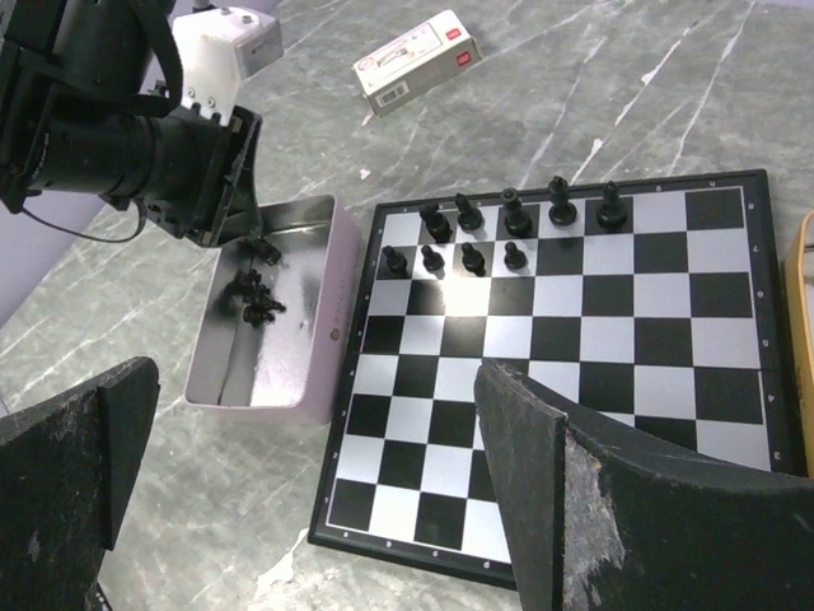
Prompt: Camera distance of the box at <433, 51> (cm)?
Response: Approx. 52.3 cm

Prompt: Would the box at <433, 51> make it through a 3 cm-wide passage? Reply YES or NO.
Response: NO

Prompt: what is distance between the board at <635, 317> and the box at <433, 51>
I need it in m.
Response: Approx. 0.316 m

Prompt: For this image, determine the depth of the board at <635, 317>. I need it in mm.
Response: Approx. 355 mm

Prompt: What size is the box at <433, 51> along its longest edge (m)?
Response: Approx. 0.112 m

